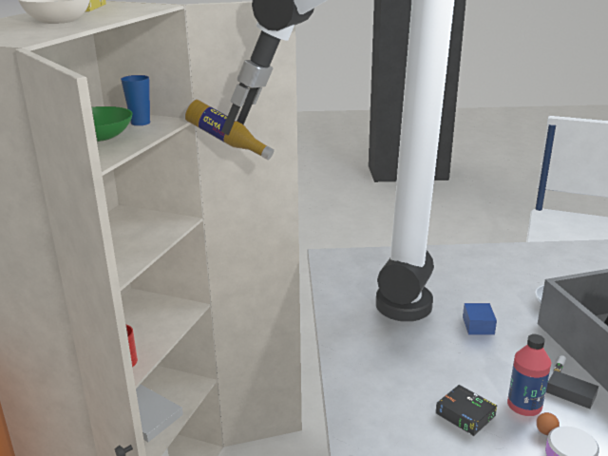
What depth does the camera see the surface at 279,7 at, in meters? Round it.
1.4 meters
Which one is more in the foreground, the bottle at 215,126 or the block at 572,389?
the block
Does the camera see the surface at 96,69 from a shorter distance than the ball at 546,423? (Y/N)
N
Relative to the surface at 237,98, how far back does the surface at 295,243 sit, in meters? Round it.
0.4 meters
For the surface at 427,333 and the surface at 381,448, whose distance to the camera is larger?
the surface at 427,333
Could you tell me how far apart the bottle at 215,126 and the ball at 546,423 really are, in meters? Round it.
1.0 meters
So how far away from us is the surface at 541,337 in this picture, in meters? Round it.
1.2 meters
